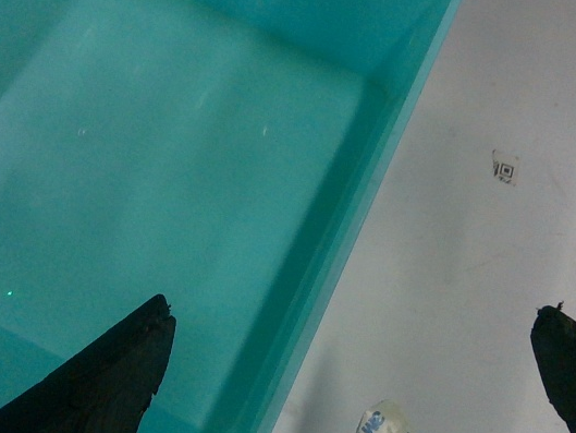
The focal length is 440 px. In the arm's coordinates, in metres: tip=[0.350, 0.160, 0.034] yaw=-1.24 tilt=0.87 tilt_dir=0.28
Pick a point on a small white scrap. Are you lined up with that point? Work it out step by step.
Small white scrap: at (382, 431)
Going straight down, the gripper lands at: (317, 341)
Error right in the picture ≈ 0.033 m
Error up in the picture ≈ -0.042 m
Picture right, in the arm's axes = (cos(yaw), sin(yaw)) = (cos(-1.24), sin(-1.24)) = (0.325, -0.946)
Picture up, in the arm's axes = (-sin(yaw), cos(yaw)) = (0.946, 0.325)
Move = error right × picture right + error up × picture up = 0.033 × (0.325, -0.946) + (-0.042) × (0.946, 0.325) = (-0.029, -0.045) m
Target = tip + move = (0.350, 0.160) + (-0.029, -0.045) = (0.321, 0.115) m
Length of the move = √((-0.029)² + (-0.045)²) = 0.054 m
Lined up (within 0.02 m)? 0.054 ≥ 0.02, so no
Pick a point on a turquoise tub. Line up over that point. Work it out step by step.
Turquoise tub: at (183, 110)
Going straight down, the gripper lands at: (317, 341)
Error right in the picture ≈ -0.084 m
Error up in the picture ≈ 0.132 m
Picture right, in the arm's axes = (cos(yaw), sin(yaw)) = (cos(-1.24), sin(-1.24)) = (0.325, -0.946)
Picture up, in the arm's axes = (-sin(yaw), cos(yaw)) = (0.946, 0.325)
Move = error right × picture right + error up × picture up = -0.084 × (0.325, -0.946) + 0.132 × (0.946, 0.325) = (0.098, 0.122) m
Target = tip + move = (0.350, 0.160) + (0.098, 0.122) = (0.448, 0.282) m
Length of the move = √(0.098² + 0.122²) = 0.156 m
Lined up already (within 0.02 m)? 0.156 ≥ 0.02, so no
